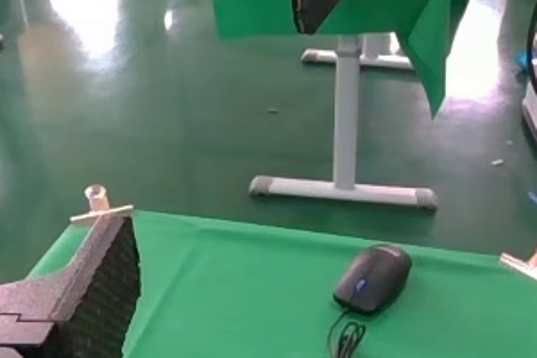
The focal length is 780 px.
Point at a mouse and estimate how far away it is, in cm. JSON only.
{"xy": [373, 281], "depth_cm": 82.5}
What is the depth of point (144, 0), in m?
3.80
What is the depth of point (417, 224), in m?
2.24
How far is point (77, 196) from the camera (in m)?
2.38
